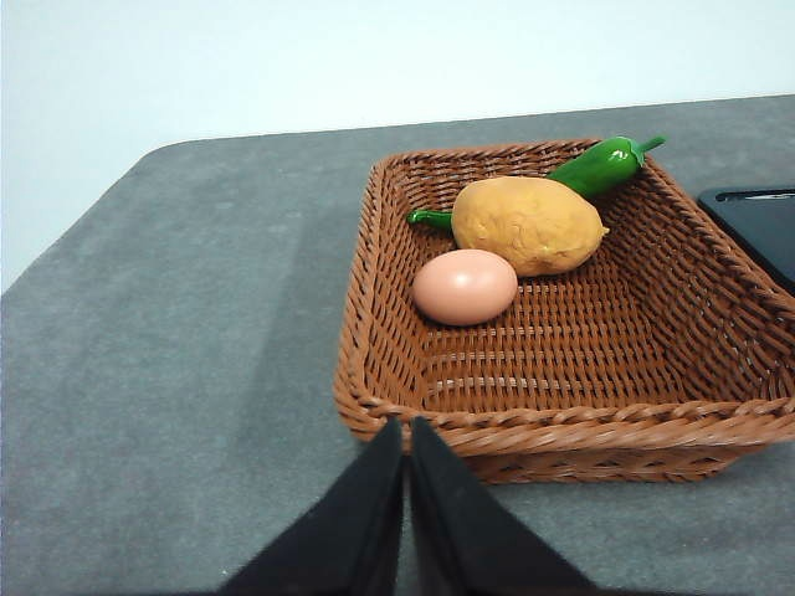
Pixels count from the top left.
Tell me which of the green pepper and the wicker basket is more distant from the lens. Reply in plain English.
Comparing the wicker basket and the green pepper, the more distant object is the green pepper.
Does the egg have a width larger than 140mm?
No.
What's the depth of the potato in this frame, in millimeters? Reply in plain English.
The camera is separated from the potato by 329mm.
